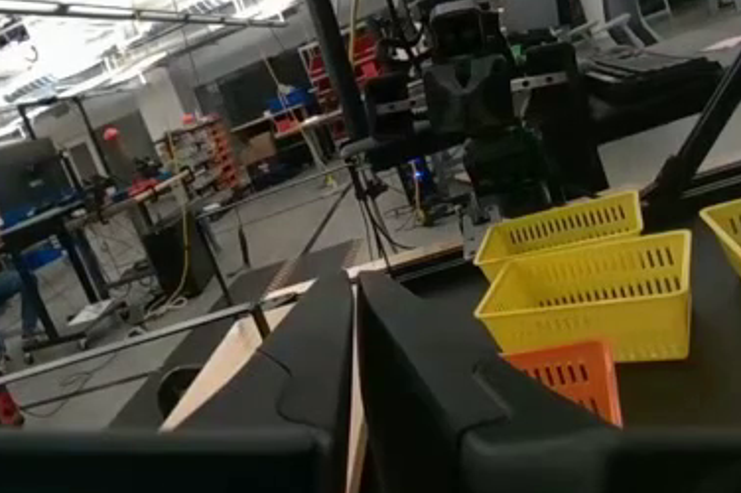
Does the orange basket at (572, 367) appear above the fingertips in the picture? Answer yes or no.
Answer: No.
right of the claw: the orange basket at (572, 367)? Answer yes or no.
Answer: Yes
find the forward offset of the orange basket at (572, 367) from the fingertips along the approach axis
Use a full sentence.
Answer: Only counting the approach direction, the orange basket at (572, 367) is forward of the fingertip plane by 0.252 m.
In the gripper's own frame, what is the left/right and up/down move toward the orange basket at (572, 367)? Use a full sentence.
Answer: To line the gripper up with the orange basket at (572, 367) in its own frame, it should move 0.169 m right and 0.197 m down.
